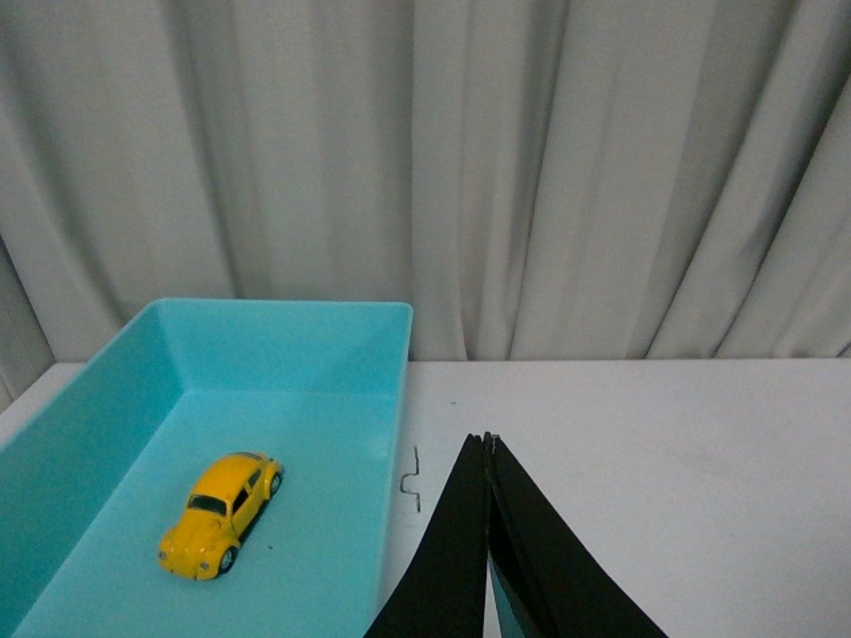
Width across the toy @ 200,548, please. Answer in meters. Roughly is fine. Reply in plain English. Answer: Width-wise, the toy @ 200,548 comes in at 0.05 meters.
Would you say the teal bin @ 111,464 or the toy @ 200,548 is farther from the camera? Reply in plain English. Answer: Between the teal bin @ 111,464 and the toy @ 200,548, the more distant from the lens is the teal bin.
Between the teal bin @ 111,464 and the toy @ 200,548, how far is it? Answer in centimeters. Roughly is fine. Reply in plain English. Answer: Going straight from the toy @ 200,548 to the teal bin @ 111,464 covers 13 centimeters.
